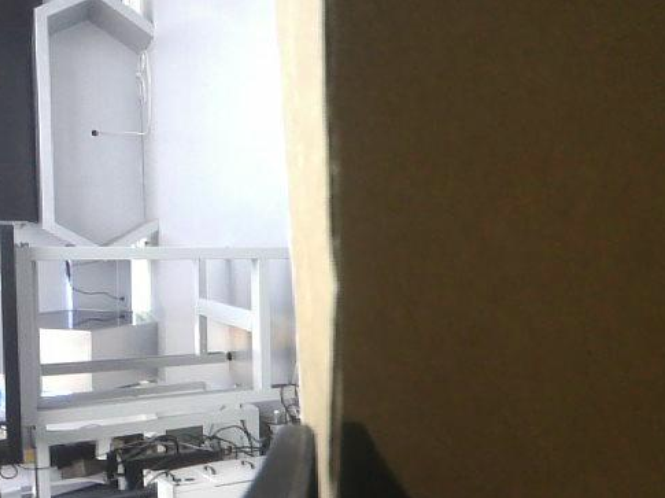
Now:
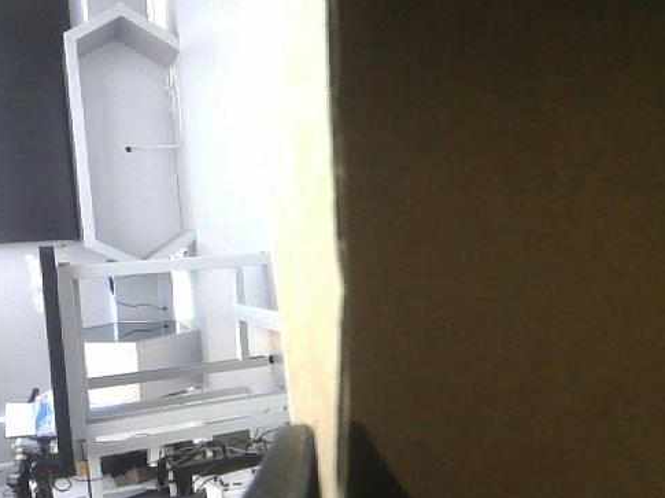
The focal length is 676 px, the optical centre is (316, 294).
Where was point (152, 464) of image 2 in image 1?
[101, 456]
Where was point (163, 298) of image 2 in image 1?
[121, 287]
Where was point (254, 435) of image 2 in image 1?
[208, 432]
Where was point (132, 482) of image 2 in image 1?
[78, 474]
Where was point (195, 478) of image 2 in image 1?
[146, 472]
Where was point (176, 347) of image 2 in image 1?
[131, 338]
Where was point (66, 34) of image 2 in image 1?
[37, 10]
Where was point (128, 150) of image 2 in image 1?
[93, 133]
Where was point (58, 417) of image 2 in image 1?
[8, 402]
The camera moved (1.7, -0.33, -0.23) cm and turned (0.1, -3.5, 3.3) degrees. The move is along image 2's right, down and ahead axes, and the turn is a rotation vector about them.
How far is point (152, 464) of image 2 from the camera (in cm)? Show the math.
Match in image 1: (101, 456)
Lens distortion: small
With the camera's turn undone = (101, 456) rotated by (-0.1, 3.5, -3.3) degrees = (155, 465)
Parallax in x = 155 - 152 = 3 px, too small to triangulate
Depth: about 272.7 cm
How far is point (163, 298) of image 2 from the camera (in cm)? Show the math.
Match in image 1: (121, 287)
Lens distortion: small
With the camera's turn undone = (121, 287) rotated by (-0.1, 3.5, -3.3) degrees = (165, 298)
Parallax in x = 165 - 163 = 2 px, too small to triangulate
Depth: about 463.2 cm
